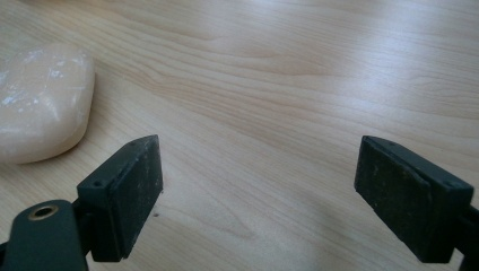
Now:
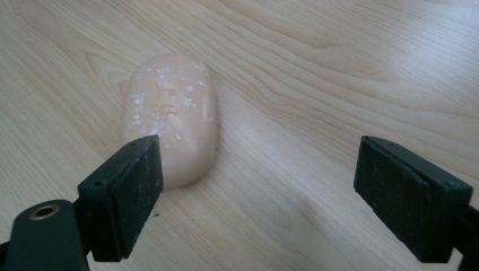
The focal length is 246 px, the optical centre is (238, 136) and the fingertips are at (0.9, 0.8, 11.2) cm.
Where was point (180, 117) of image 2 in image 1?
[43, 86]
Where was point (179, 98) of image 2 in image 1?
[45, 71]
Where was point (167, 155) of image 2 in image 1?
[19, 118]
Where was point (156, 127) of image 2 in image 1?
[12, 95]
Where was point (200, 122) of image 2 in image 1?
[66, 89]
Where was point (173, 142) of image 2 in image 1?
[28, 106]
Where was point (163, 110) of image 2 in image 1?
[25, 81]
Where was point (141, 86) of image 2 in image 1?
[7, 66]
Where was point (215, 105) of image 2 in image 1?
[91, 81]
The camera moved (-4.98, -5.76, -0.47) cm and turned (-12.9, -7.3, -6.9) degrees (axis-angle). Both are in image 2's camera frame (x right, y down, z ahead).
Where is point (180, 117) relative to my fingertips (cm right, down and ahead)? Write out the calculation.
In image 1: (43, 86)
Lens distortion: small
Corrected for the turn = (43, 86) rotated by (12.9, 7.3, 6.9) degrees = (87, 10)
Parallax in y = 10 - 117 = -107 px
Pixels from centre = 10 - 136 = -126 px
Depth = (focal length · move down - pixels from centre · move ahead) / parallax = (246 · (-5.76) - (-126) · (-0.47)) / (-107) = (-1416.96 - 59.22) / (-107) = -1476.18 / (-107) = 13.8 cm
Right of the camera = (x - centre x) · depth / focal length = (180 - 238) · 13.8 / 246 = -3.3 cm
Down from the camera = (y - centre y) · depth / focal length = (117 - 136) · 13.8 / 246 = -1.1 cm
Offset = (right, down, depth) - fingertips = (-3.3, -1.1, 13.8) - (0.9, 0.8, 11.2) = (-4.2, -1.9, 2.6) cm
Between the fingers? no
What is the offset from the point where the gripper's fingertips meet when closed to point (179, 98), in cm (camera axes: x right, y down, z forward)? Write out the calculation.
In image 1: (45, 71)
Lens distortion: small
Corrected for the turn = (45, 71) rotated by (12.9, 7.3, 6.9) degrees = (88, -6)
Parallax in y = -6 - 98 = -104 px
Pixels from centre = -6 - 136 = -142 px
Depth = (focal length · move down - pixels from centre · move ahead) / parallax = (246 · (-5.76) - (-142) · (-0.47)) / (-104) = (-1416.96 - 66.74) / (-104) = -1483.7 / (-104) = 14.3 cm
Right of the camera = (x - centre x) · depth / focal length = (179 - 238) · 14.3 / 246 = -3.4 cm
Down from the camera = (y - centre y) · depth / focal length = (98 - 136) · 14.3 / 246 = -2.2 cm
Offset = (right, down, depth) - fingertips = (-3.4, -2.2, 14.3) - (0.9, 0.8, 11.2) = (-4.3, -3.0, 3.1) cm
Between the fingers? no
